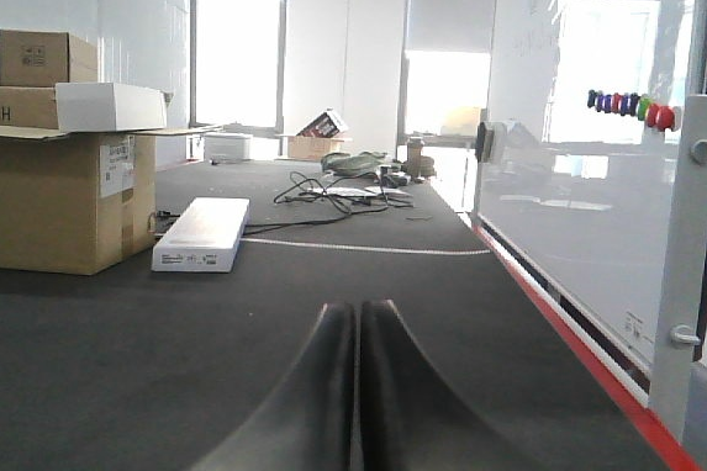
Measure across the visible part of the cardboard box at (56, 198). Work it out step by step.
Real size ≈ 22.3 cm
Edges: (56, 141), (56, 271)
Size in pixels = 271 − 141 = 130 px
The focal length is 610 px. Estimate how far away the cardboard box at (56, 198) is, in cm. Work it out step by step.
Distance = focal length × real size ÷ size in pixels = 610 × 22.3 ÷ 130 = 104.6 cm
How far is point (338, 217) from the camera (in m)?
1.709
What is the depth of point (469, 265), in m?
1.243
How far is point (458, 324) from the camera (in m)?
0.902
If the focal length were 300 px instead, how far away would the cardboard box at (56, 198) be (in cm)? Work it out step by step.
Distance = focal length × real size ÷ size in pixels = 300 × 22.3 ÷ 130 = 51.5 cm
